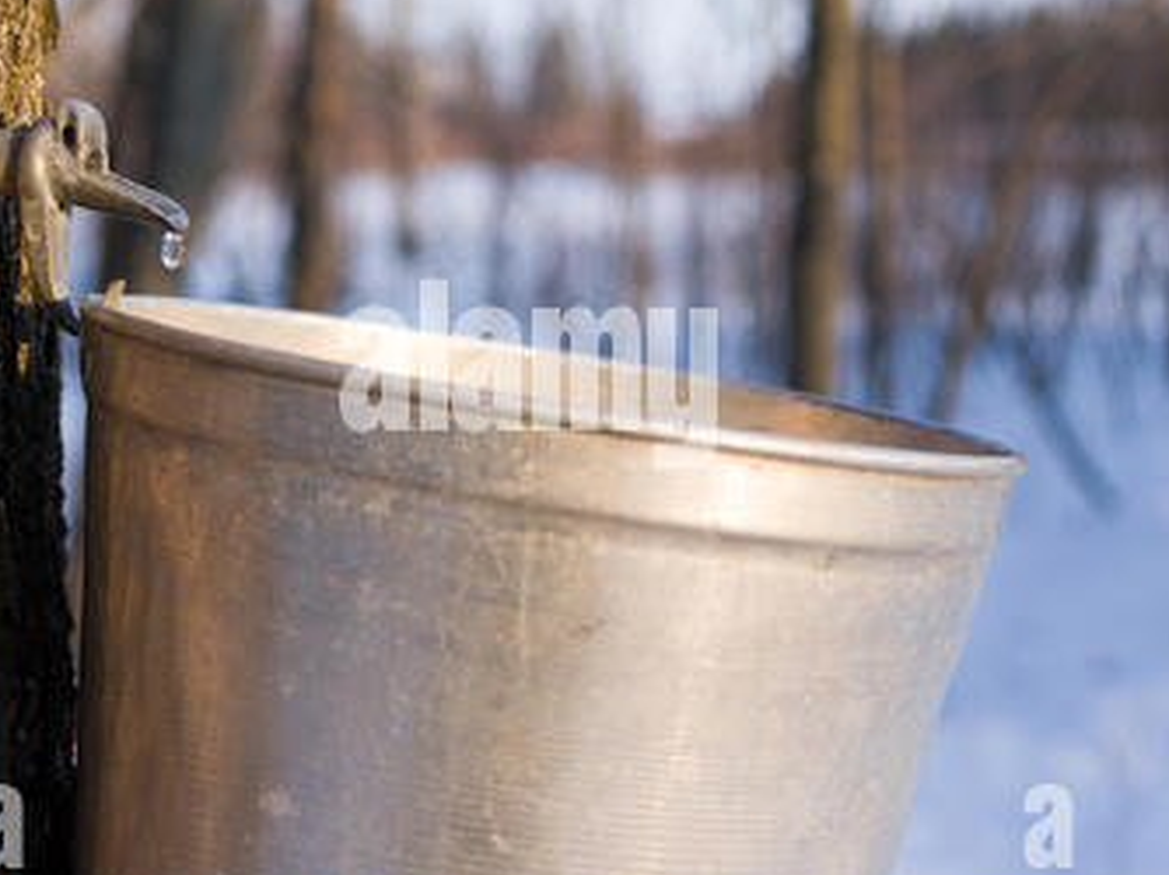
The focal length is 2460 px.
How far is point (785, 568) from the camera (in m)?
0.67
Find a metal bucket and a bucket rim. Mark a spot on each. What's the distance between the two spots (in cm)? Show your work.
Metal bucket: pixel (498, 635), depth ~ 66.4 cm
Bucket rim: pixel (726, 435), depth ~ 64.7 cm
Difference in the image plane ~ 8.1 cm
Depth difference = 66.4 - 64.7 = 1.7 cm
Total distance = sqrt(difference in the image plane**2 + depth difference**2) = sqrt(8.1**2 + 1.7**2) = 8.3 cm
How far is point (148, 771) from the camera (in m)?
0.72
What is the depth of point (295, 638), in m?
0.68
